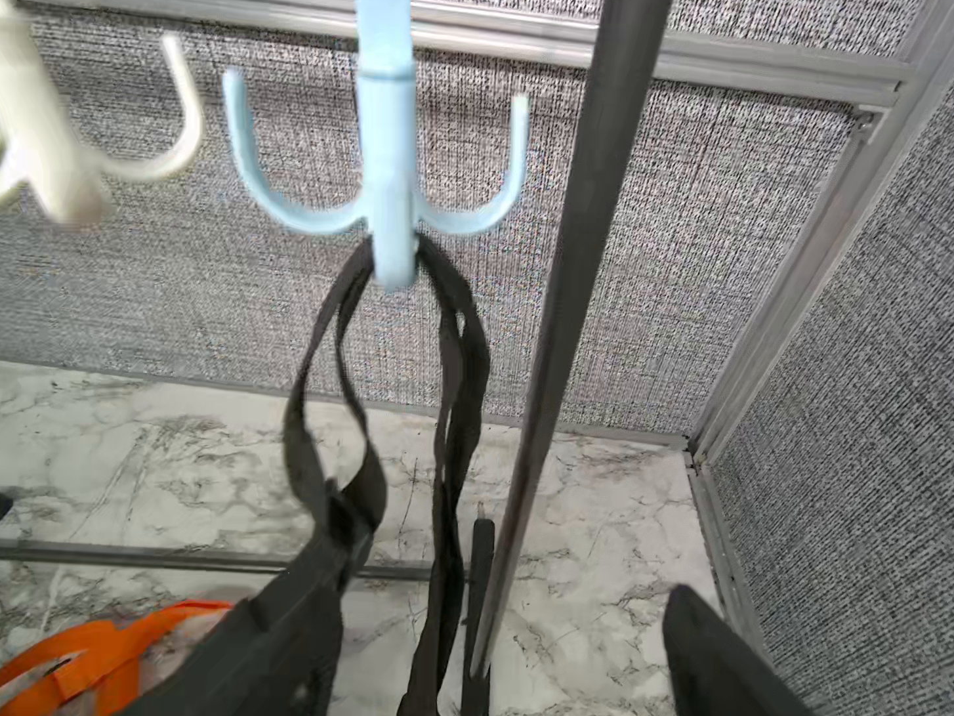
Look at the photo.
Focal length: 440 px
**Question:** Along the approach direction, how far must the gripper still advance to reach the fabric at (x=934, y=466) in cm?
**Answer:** 22.4 centimetres

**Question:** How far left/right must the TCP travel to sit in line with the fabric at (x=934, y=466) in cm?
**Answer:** 34.5 centimetres to the right

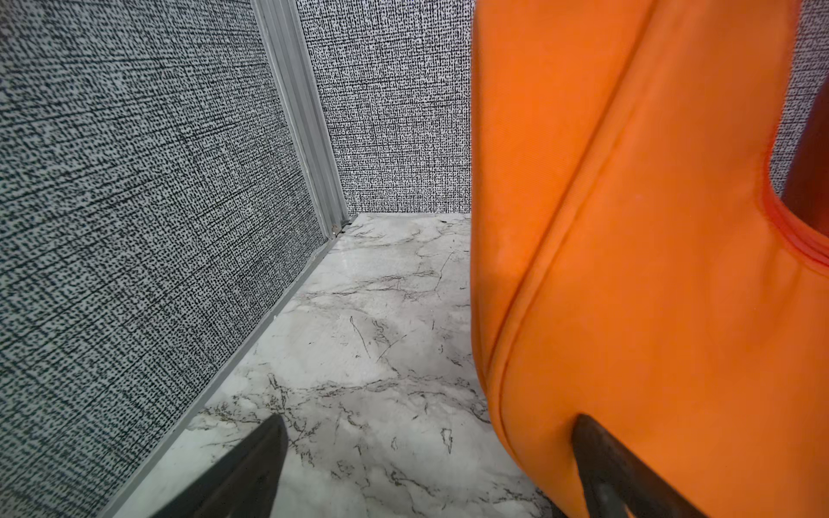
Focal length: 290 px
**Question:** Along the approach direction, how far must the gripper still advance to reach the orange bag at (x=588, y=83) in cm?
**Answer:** 2.2 centimetres

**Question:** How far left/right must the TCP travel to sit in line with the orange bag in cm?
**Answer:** 4.1 centimetres to the right

